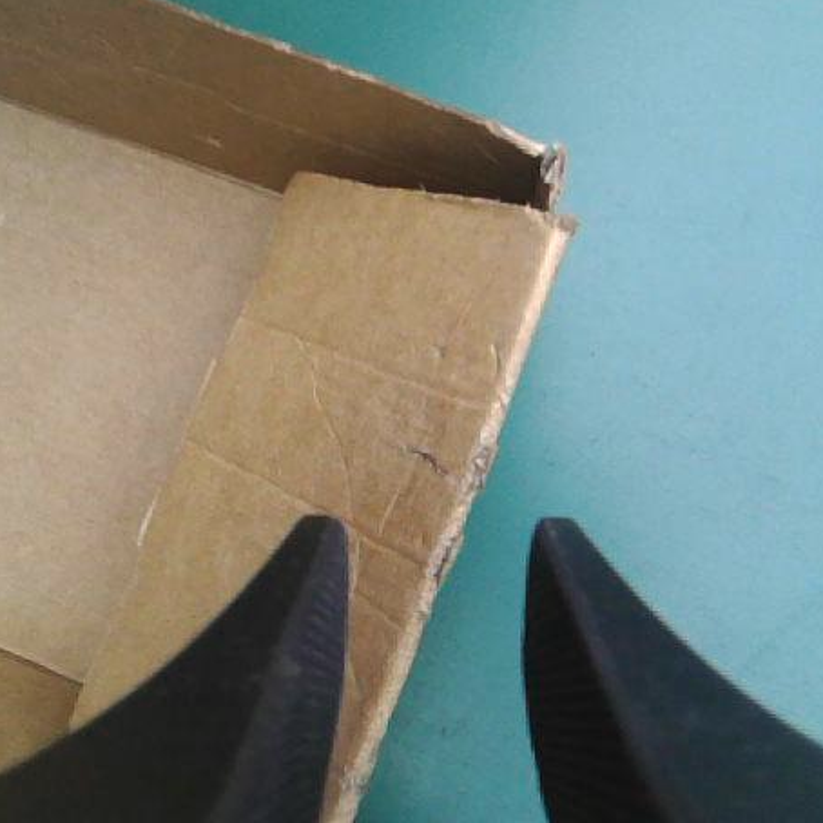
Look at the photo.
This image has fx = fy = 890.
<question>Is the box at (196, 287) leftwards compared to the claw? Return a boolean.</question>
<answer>True</answer>
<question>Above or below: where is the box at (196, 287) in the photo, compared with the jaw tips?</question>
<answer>The box at (196, 287) appears above the jaw tips in the photo.</answer>
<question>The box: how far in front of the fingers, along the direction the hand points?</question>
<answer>It's 0.193 m.</answer>
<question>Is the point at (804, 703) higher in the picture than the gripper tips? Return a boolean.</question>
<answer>False.</answer>
